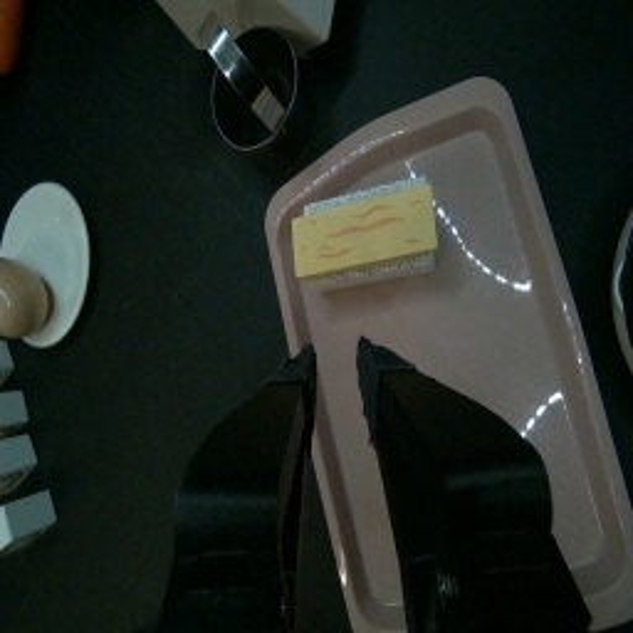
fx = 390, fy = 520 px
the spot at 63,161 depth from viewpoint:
0.31 metres
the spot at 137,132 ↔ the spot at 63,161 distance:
0.08 metres
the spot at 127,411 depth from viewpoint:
0.28 metres
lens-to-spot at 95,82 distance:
0.31 metres
